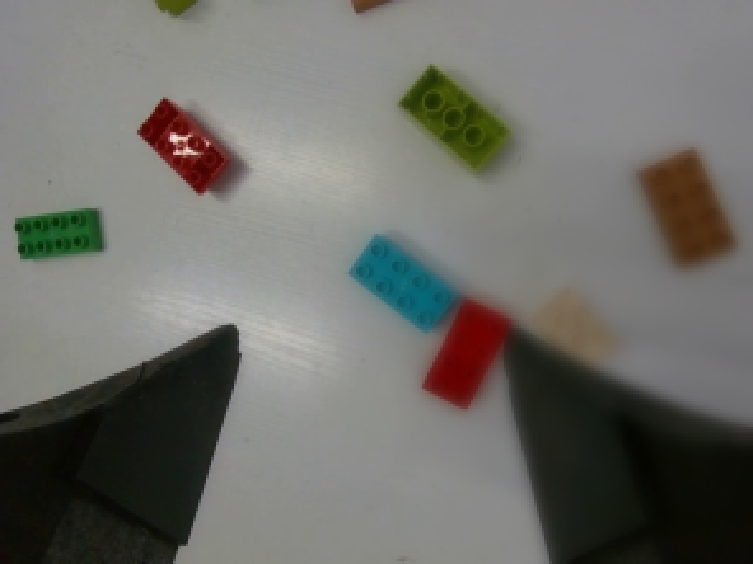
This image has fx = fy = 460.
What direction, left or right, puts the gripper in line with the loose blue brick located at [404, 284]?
right
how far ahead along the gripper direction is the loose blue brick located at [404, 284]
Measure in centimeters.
~10.0cm
